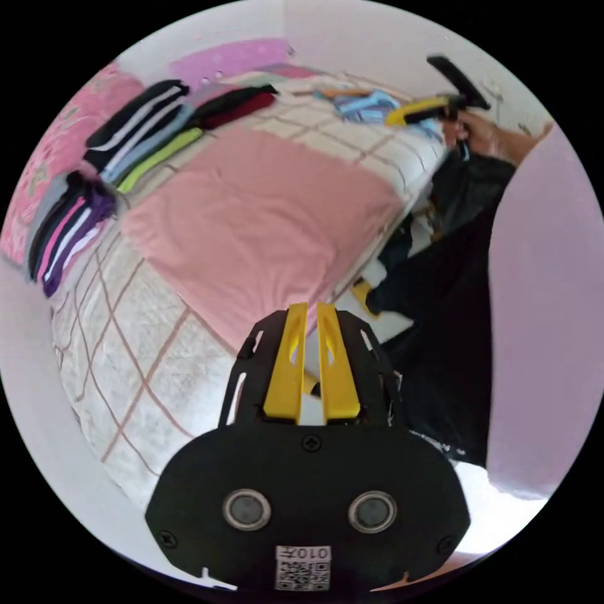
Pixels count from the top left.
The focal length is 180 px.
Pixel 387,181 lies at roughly 0.341 metres from the camera.
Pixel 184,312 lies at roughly 0.276 metres from the camera.
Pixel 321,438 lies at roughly 0.048 metres from the camera.
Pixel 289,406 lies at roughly 0.064 metres from the camera.
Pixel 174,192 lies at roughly 0.305 metres from the camera.
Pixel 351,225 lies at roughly 0.312 metres from the camera.
